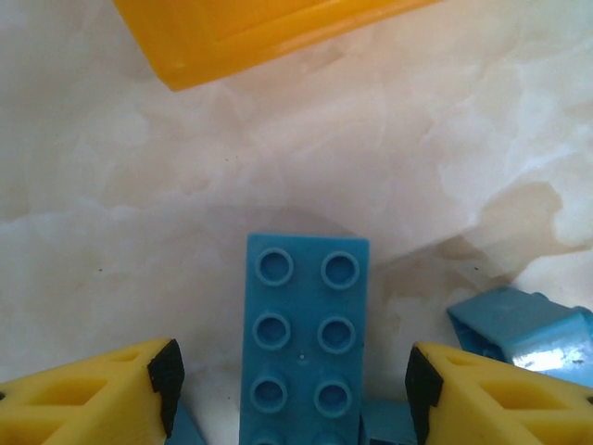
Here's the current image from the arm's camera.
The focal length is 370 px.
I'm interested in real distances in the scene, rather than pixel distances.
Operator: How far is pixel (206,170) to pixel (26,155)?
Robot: 58 millimeters
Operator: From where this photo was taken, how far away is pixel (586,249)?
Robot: 109 millimeters
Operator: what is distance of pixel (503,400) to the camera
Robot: 71 millimeters
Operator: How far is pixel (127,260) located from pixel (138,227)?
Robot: 11 millimeters
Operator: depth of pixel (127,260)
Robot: 115 millimeters
